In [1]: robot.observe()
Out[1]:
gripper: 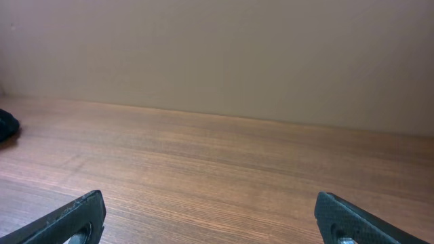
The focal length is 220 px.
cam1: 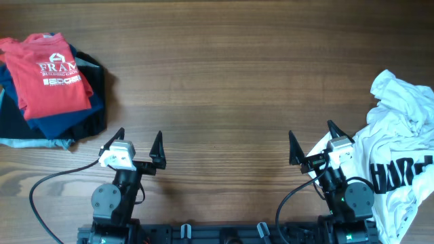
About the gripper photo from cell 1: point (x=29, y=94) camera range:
0.808 m
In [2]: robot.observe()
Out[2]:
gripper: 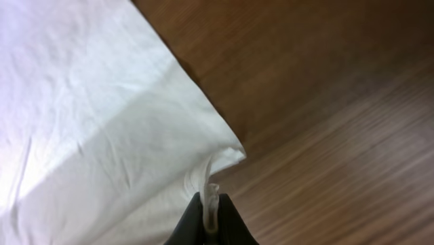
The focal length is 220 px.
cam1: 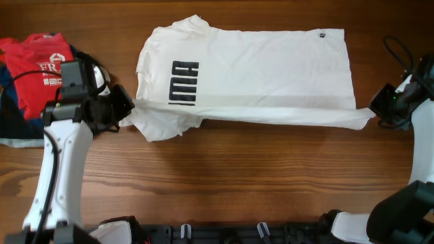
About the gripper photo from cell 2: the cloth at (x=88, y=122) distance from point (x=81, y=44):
0.084 m
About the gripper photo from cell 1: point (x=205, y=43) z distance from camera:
0.559 m
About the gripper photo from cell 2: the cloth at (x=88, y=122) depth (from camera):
0.245 m
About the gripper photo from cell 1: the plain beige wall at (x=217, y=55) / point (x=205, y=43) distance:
0.041 m
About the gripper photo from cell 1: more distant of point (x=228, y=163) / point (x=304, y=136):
Point (x=304, y=136)
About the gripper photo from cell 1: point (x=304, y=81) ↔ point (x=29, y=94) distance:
0.951 m
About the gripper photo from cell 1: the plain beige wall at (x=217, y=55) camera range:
0.566 m
